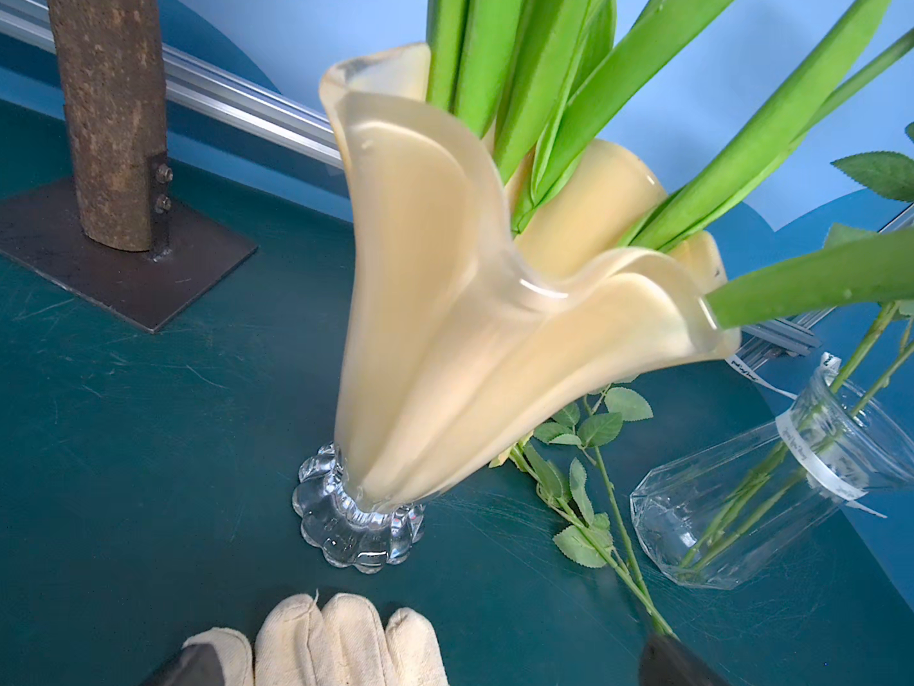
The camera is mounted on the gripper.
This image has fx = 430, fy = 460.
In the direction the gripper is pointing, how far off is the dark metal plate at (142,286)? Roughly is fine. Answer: 0.25 metres
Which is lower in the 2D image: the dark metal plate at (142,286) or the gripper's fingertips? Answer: the gripper's fingertips
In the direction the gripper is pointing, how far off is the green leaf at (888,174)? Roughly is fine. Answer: 0.24 metres
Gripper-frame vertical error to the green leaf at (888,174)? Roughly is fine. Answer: up 0.08 metres
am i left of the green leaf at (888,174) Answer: yes
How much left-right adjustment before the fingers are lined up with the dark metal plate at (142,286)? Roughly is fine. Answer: left 0.21 metres
